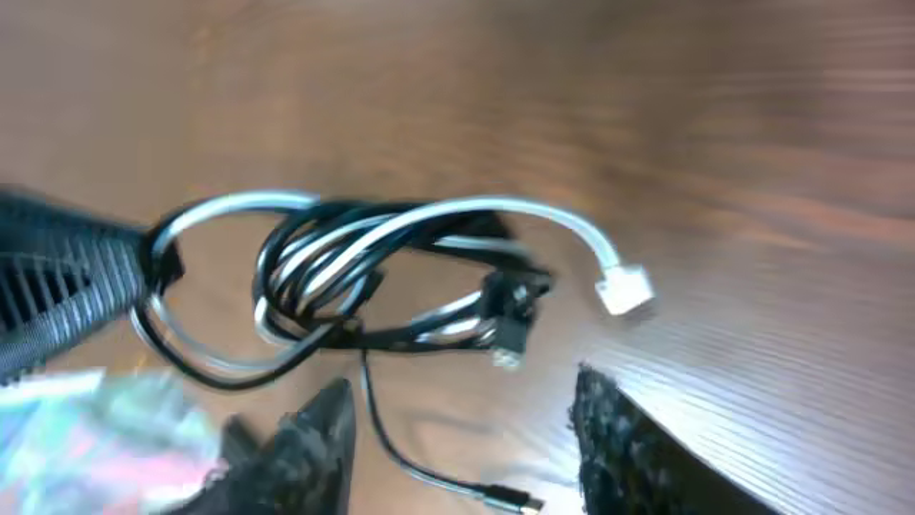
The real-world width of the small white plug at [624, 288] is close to 3cm.
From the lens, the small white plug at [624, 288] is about 29cm away.
